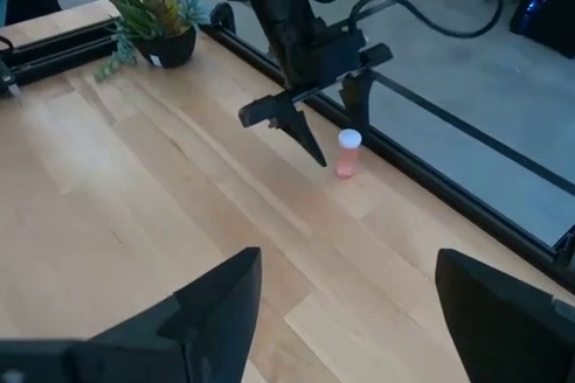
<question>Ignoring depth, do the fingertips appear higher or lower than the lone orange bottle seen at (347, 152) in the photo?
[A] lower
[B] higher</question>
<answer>[A] lower</answer>
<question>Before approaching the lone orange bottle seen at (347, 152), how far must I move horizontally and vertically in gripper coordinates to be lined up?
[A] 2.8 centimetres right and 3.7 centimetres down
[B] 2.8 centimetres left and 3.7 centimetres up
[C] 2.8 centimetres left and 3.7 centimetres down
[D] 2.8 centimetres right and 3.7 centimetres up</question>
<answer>[A] 2.8 centimetres right and 3.7 centimetres down</answer>
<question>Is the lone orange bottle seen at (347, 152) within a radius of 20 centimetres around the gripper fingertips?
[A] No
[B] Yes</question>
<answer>[A] No</answer>
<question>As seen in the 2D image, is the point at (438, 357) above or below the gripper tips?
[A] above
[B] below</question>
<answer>[B] below</answer>
